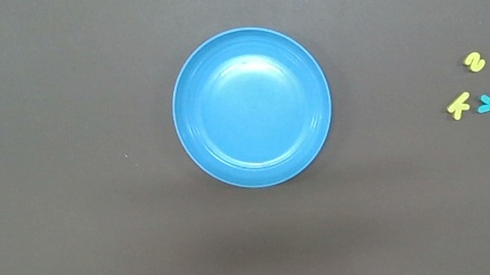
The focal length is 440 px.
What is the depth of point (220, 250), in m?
0.625
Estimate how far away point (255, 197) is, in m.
0.607
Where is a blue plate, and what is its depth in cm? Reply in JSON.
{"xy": [252, 102], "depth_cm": 56.8}
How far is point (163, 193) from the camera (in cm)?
60.3
